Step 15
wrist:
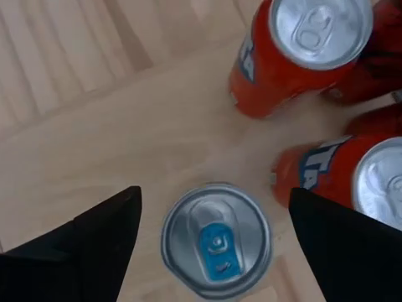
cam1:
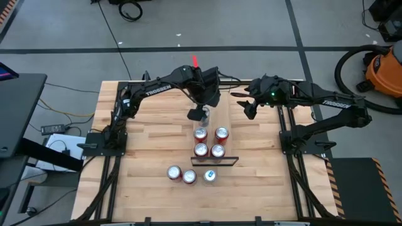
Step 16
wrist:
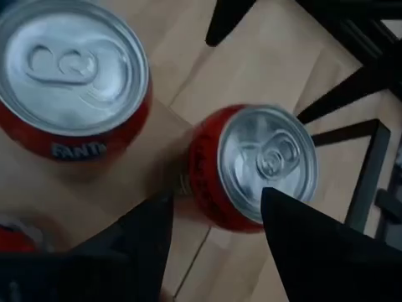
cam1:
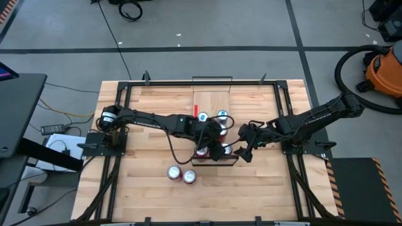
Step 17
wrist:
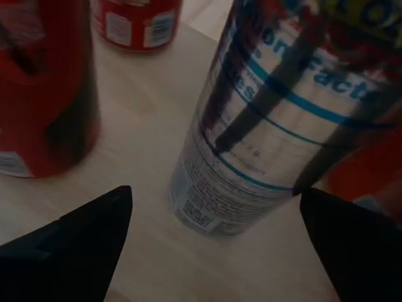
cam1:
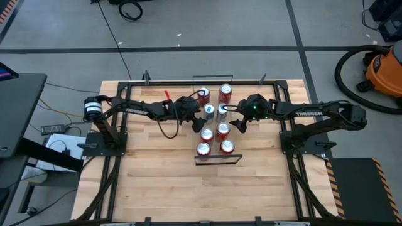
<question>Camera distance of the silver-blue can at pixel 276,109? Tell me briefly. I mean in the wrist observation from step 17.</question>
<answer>That's 6.8 cm.</answer>
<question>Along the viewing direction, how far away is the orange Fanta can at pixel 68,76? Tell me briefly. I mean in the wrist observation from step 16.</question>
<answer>Its depth is about 10.1 cm.</answer>
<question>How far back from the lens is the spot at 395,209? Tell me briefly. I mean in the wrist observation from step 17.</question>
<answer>14.7 cm from the camera.</answer>
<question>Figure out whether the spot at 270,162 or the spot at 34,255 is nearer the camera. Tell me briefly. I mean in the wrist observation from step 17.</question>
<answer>The spot at 34,255, it seems.</answer>
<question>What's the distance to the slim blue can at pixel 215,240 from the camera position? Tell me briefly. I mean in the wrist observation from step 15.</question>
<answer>Around 12.3 cm.</answer>
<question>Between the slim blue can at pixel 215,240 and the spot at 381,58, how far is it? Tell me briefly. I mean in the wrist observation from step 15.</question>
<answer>They're about 16.3 cm apart.</answer>
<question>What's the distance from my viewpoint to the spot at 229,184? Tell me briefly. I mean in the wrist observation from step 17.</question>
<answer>10.0 cm from the camera.</answer>
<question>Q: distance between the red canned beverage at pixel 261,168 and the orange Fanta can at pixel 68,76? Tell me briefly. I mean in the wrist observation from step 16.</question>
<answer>Approximately 8.9 cm.</answer>
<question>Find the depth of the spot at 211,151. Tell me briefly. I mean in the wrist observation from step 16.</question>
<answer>That's 12.2 cm.</answer>
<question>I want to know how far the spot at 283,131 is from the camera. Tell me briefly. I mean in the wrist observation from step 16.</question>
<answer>It's 13.4 cm away.</answer>
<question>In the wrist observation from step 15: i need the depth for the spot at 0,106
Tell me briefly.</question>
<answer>29.5 cm, roughly.</answer>
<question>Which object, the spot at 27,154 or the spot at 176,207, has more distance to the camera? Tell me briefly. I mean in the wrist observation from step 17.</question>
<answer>The more distant is the spot at 176,207.</answer>
